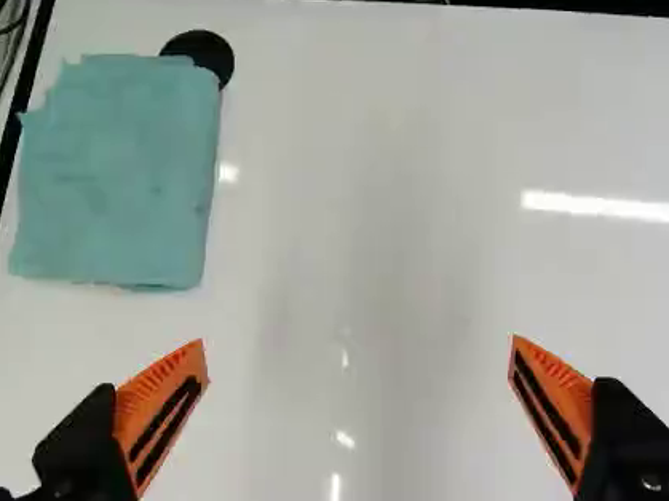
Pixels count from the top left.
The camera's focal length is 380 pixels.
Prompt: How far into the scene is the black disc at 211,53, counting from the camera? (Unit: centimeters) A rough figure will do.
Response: 43 centimeters

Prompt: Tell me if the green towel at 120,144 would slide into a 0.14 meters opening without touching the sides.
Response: No

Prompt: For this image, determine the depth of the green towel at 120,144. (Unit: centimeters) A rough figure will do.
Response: 40 centimeters

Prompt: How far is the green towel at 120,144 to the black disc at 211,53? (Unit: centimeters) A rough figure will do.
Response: 15 centimeters

